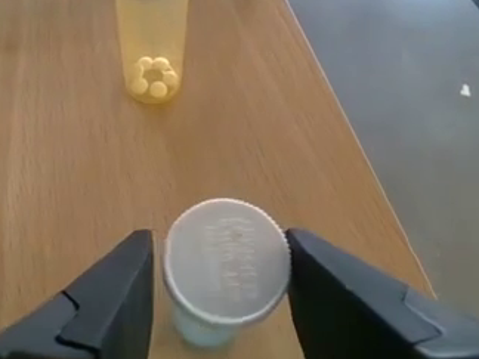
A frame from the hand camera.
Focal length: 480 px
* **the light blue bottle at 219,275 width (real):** 1.0 in
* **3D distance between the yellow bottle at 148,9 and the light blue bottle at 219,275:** 3.5 in
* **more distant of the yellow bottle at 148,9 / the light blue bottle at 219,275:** The yellow bottle
